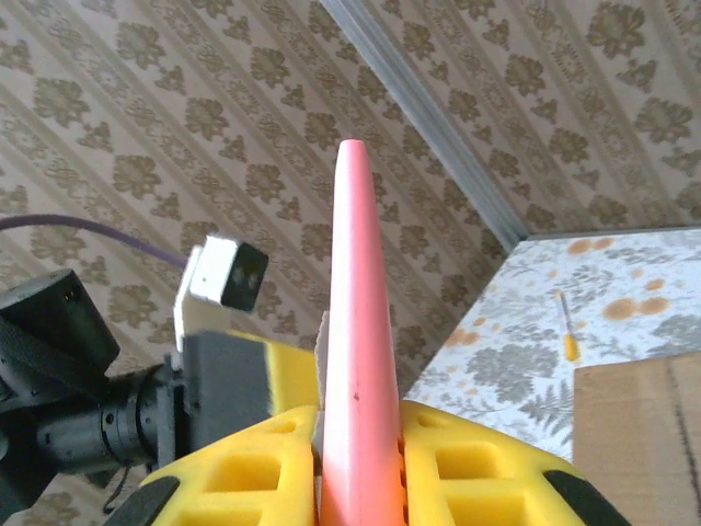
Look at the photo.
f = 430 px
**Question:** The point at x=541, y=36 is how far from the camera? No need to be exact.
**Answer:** I'd estimate 0.58 meters.

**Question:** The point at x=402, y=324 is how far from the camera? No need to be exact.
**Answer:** I'd estimate 0.83 meters.

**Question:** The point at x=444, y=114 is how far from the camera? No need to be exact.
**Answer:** I'd estimate 0.82 meters.

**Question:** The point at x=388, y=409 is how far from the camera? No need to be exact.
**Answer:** I'd estimate 0.07 meters.

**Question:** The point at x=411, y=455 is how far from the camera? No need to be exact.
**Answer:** I'd estimate 0.07 meters.

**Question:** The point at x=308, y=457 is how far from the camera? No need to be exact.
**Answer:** I'd estimate 0.07 meters.

